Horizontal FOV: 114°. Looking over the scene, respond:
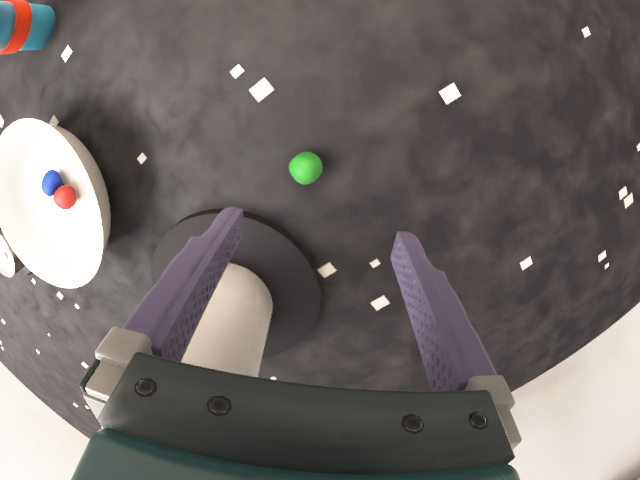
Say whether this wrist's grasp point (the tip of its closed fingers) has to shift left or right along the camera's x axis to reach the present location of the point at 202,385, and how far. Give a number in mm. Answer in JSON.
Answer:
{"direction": "left", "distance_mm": 22}

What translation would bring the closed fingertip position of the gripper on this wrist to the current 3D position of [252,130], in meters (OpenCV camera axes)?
(-0.057, -0.091, 0.092)

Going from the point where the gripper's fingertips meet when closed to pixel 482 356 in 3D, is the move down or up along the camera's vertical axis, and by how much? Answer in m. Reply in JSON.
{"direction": "down", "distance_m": 0.039}

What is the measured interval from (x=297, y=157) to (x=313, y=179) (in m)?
0.02

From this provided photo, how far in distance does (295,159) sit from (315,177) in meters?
0.02

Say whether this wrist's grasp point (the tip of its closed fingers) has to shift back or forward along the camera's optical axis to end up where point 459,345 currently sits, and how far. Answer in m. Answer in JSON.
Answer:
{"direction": "back", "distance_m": 0.079}

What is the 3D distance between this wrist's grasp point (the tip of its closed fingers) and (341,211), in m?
0.13

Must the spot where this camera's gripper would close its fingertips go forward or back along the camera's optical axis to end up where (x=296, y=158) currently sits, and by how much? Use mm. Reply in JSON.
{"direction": "forward", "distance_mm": 84}

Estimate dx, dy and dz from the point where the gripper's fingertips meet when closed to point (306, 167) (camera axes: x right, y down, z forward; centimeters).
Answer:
(-1.0, -5.4, 8.0)

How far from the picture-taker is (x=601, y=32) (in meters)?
0.19

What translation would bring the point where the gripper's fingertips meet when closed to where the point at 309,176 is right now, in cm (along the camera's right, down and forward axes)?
(-0.8, -4.7, 8.4)

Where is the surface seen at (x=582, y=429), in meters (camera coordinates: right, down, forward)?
(0.532, 0.384, 0.415)

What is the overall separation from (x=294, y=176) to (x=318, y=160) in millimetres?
23

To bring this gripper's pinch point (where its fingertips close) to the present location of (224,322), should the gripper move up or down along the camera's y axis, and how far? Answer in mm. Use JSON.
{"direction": "down", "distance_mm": 66}

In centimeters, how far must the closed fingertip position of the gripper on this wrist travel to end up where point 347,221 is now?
13.2

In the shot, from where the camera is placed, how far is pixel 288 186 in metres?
0.28

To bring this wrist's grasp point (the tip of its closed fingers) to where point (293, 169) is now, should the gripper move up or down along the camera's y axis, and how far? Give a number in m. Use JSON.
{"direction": "up", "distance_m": 0.053}

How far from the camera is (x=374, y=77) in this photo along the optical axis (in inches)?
9.34

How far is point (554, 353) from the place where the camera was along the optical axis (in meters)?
0.38

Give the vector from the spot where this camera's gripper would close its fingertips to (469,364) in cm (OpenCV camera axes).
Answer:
(4.4, 4.0, -8.6)
